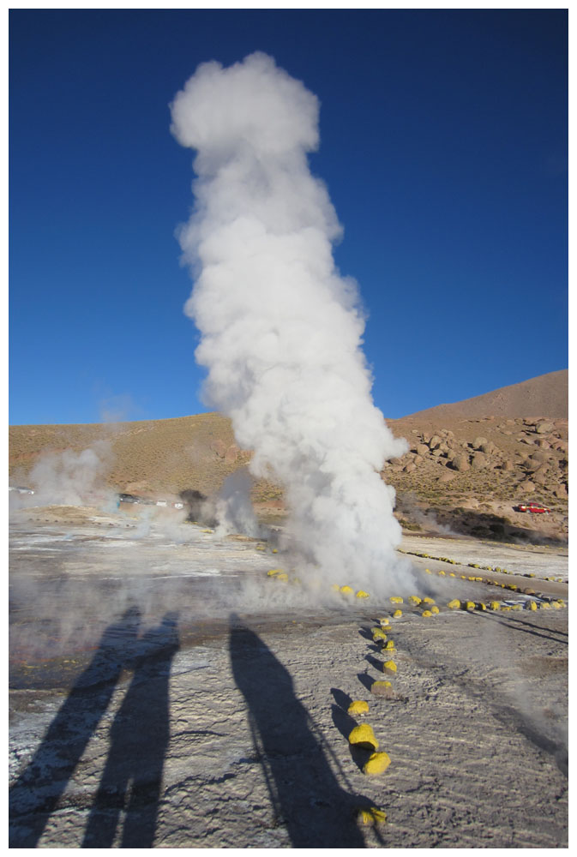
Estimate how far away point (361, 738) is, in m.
4.289
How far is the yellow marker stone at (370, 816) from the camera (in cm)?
330.3
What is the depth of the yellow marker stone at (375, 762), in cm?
389.8
